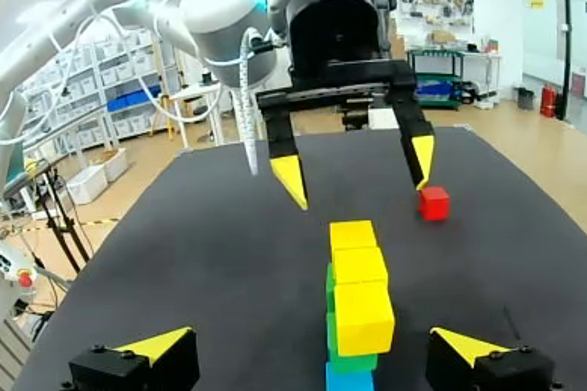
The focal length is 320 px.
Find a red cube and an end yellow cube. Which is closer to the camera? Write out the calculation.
Red cube: at (432, 198), depth ≈ 36.8 cm
End yellow cube: at (355, 233), depth ≈ 22.1 cm
Comparison: 22.1 < 36.8
Answer: end yellow cube
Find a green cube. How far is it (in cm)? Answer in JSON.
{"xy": [341, 364], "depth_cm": 18.6}
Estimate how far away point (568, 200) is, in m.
1.72
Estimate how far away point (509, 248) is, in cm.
31.8
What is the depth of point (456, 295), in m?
0.27
